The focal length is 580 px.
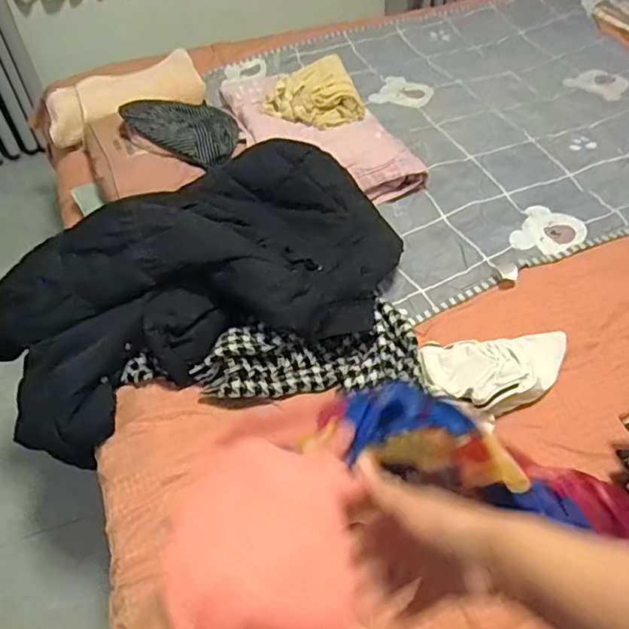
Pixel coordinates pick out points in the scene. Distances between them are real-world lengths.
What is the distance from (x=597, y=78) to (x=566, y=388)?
3.749 ft

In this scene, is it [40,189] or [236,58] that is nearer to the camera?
[236,58]

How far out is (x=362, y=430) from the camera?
68.2cm

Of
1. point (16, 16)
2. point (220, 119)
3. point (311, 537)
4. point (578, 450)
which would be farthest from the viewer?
point (16, 16)

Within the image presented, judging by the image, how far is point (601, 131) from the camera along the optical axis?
4.954 feet

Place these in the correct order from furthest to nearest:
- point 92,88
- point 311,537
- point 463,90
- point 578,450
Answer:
point 463,90 > point 92,88 > point 578,450 > point 311,537

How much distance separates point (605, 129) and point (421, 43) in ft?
2.059

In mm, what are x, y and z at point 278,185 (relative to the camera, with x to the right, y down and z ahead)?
(-65, -235, 1064)

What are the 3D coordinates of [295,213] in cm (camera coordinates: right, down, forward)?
(-3.5, -18.4, 106.3)

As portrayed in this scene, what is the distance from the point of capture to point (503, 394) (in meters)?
0.931

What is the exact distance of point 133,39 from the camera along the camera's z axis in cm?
226.4

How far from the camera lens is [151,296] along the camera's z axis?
3.169ft

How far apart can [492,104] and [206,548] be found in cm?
157.3

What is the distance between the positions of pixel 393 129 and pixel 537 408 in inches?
33.86

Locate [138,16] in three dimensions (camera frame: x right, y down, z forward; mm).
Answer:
(-669, -1136, 2224)

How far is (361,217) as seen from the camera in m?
1.124

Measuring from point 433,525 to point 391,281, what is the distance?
0.758m

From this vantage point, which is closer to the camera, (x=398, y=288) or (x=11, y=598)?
(x=398, y=288)

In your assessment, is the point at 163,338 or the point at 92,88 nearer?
the point at 163,338

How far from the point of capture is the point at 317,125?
130.3 centimetres

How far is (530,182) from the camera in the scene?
1351 mm

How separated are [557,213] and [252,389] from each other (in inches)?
30.61

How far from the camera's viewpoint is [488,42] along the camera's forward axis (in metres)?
1.817
